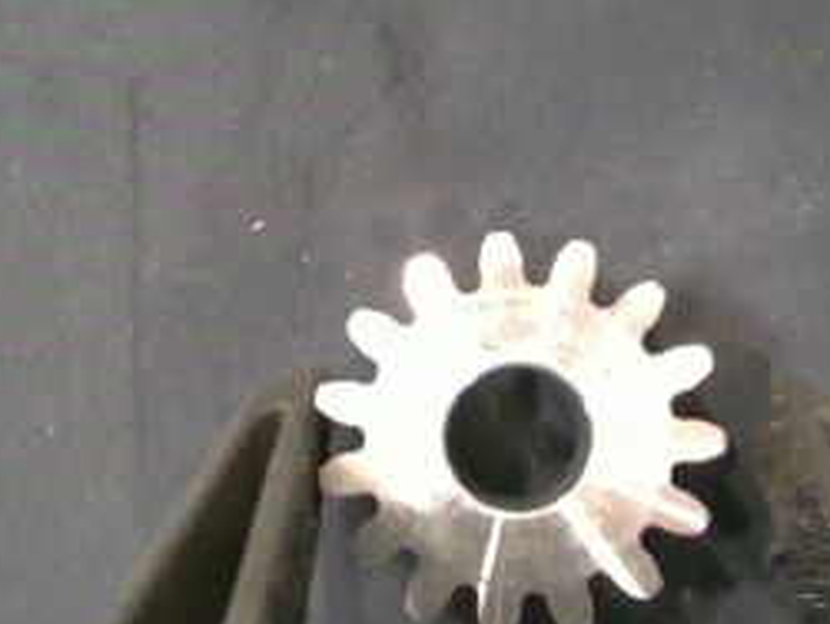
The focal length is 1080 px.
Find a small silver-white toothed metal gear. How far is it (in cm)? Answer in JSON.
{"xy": [512, 549], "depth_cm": 11.2}
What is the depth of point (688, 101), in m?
0.132
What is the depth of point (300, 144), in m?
0.134
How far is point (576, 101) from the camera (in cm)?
13.3
